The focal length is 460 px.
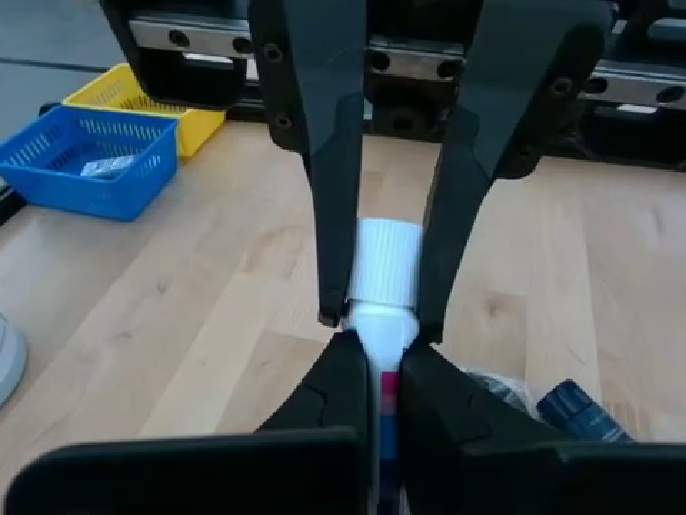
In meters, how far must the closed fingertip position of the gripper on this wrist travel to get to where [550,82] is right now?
0.074

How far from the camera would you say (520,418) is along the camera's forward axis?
6.5 cm

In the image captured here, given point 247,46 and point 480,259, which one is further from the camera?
point 480,259

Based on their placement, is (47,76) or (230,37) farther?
(47,76)

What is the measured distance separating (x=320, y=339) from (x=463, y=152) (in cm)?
25.5

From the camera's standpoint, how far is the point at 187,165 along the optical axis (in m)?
0.514

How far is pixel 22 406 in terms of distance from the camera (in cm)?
31.0

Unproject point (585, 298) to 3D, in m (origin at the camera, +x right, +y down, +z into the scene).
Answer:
(0.189, 0.032, 0.363)

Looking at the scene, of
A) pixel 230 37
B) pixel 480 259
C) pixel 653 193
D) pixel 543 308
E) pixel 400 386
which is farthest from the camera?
pixel 653 193

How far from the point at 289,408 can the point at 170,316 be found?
1.059 ft

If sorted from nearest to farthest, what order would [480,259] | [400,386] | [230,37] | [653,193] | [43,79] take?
[400,386] → [230,37] → [480,259] → [653,193] → [43,79]

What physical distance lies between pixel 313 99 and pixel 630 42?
0.280 ft

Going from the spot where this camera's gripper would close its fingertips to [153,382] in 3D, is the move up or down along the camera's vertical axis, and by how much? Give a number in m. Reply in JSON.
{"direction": "down", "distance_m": 0.068}

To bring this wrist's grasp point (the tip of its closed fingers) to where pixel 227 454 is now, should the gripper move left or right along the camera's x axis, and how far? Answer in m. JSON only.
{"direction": "left", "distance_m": 0.017}

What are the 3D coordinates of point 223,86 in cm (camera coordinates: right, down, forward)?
(-4.0, -5.7, 15.5)

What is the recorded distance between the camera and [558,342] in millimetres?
334

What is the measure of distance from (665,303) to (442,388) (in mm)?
364

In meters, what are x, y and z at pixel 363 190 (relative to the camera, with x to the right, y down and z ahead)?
(0.020, -0.067, 0.471)

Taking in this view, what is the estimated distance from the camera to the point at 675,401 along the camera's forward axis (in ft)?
0.984

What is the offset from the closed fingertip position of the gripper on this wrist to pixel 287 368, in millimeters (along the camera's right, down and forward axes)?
(-47, 58, 216)

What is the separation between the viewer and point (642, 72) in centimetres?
12.1

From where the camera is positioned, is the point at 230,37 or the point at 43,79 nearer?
the point at 230,37

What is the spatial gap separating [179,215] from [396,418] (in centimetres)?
40.8

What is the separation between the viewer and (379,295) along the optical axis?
0.324 ft

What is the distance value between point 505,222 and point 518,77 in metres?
0.343

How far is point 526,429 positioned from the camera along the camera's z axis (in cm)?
6.1

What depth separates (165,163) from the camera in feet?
1.552
